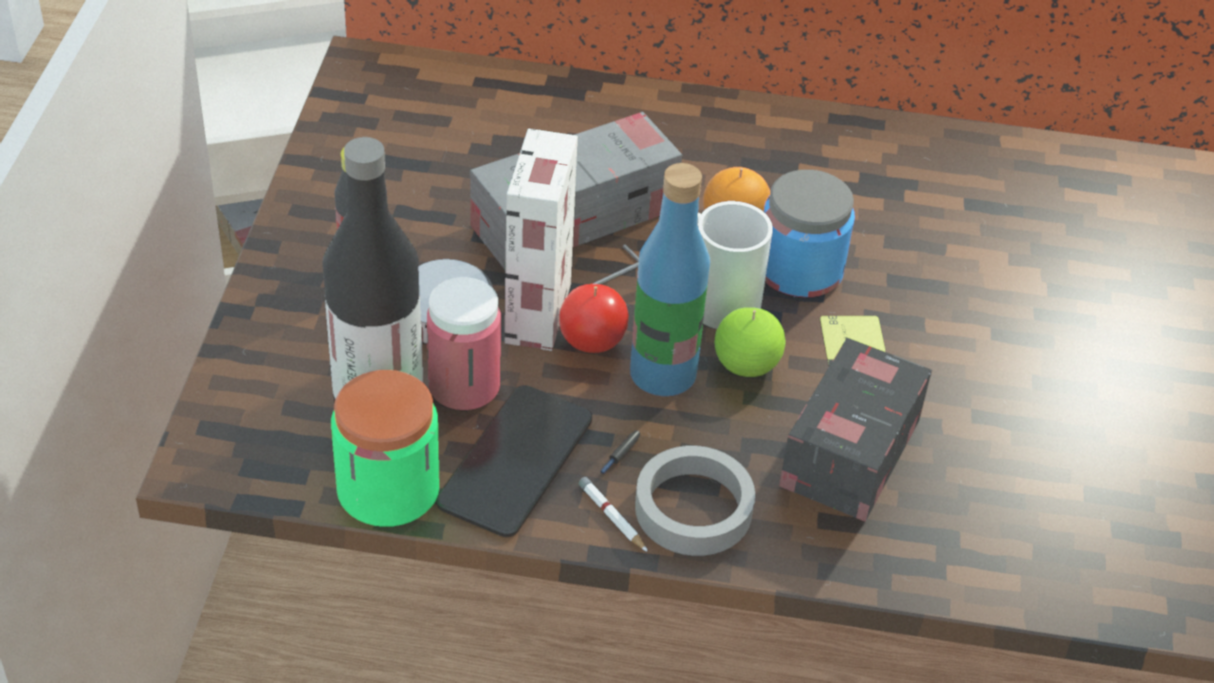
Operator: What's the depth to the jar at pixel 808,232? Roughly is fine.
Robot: 1.7 m
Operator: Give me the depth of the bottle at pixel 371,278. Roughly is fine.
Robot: 1.5 m
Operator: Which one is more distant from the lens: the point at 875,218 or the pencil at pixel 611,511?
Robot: the point at 875,218
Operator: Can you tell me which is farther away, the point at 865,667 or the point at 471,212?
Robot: the point at 865,667
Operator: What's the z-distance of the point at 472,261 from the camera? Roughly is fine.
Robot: 1.8 m
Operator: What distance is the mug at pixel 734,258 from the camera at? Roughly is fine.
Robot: 1.7 m
